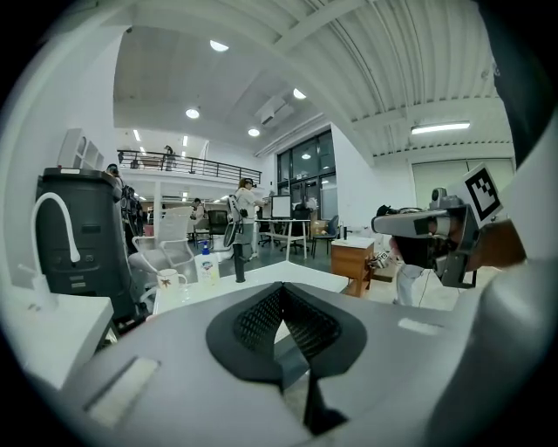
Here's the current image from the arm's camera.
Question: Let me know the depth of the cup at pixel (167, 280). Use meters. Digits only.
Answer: 0.34

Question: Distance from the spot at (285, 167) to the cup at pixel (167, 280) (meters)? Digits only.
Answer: 6.99

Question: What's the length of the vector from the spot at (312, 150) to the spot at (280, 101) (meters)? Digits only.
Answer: 2.43

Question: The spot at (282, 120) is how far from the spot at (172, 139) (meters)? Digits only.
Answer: 5.10

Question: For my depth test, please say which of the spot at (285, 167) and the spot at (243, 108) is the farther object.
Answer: spot at (285, 167)

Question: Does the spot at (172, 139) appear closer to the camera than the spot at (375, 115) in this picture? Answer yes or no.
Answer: no

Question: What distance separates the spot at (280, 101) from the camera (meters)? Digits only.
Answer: 3.90

